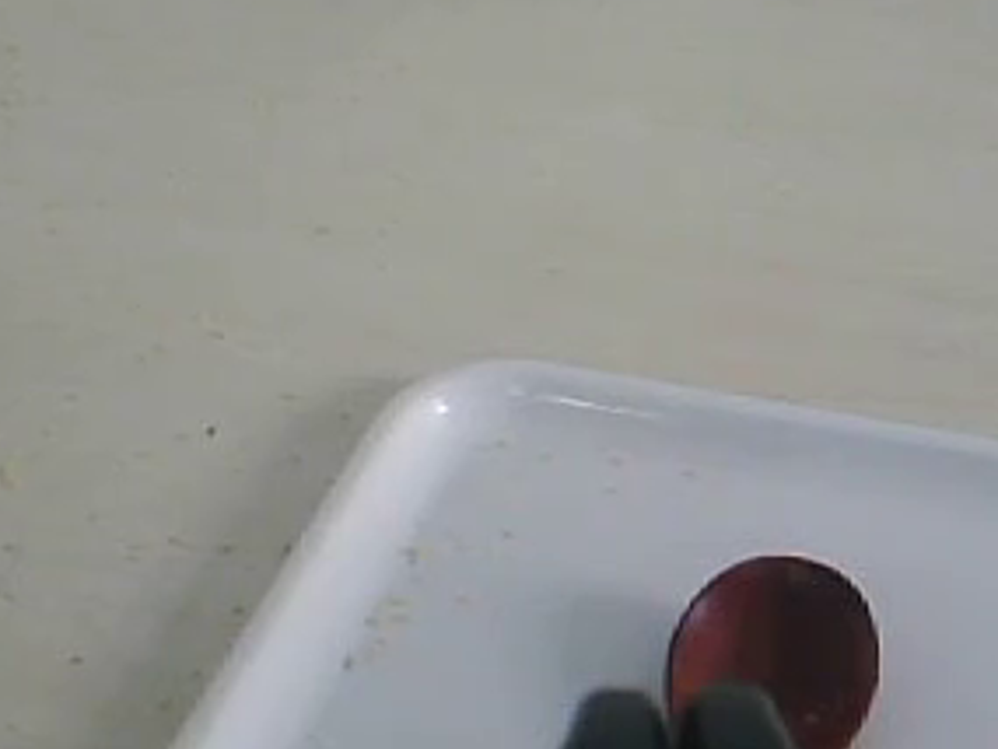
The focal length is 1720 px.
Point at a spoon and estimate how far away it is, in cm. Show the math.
Location: (782, 628)
Edge pixels: (686, 612), (872, 694)
Span in the image = sqrt((872 - 686)^2 + (694 - 612)^2) = 203 px
Actual span ≈ 4.0 cm
Depth = focal length * actual span / span in the image = 1720 * 4.0 / 203 = 33.9 cm
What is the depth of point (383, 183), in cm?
50.8
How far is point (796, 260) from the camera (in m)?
0.480
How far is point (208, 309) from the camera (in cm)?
45.6
